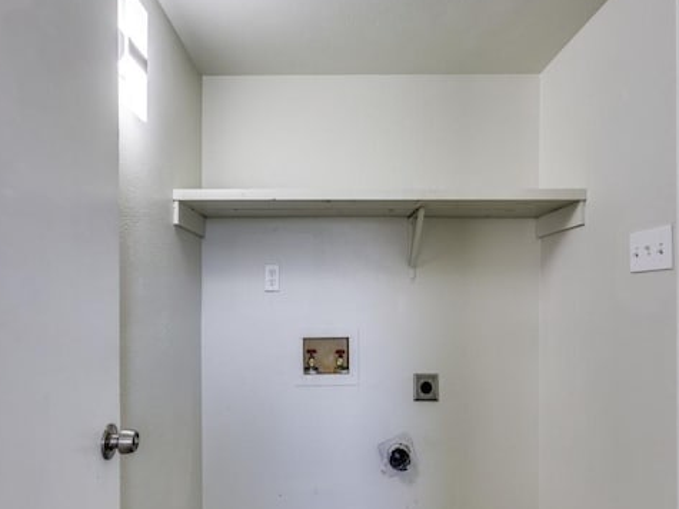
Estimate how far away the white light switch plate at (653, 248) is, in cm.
116.1
